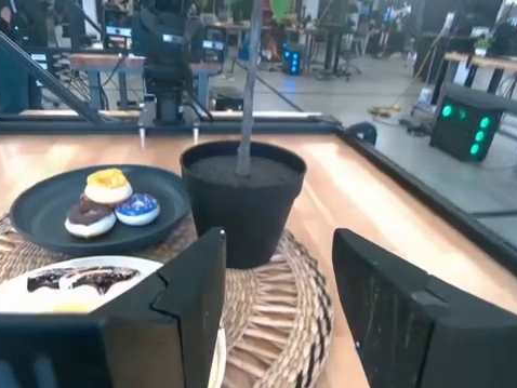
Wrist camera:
the blue-iced donut at column 136, row 208 width (real) (m) = 0.045
the yellow-orange donut at column 106, row 181 camera depth (m) = 0.392
the dark brown donut at column 91, row 219 to the yellow-orange donut at column 106, row 181 dist (m) = 0.049
lens-to-blue-iced donut at column 136, row 208 distance (m) = 0.394
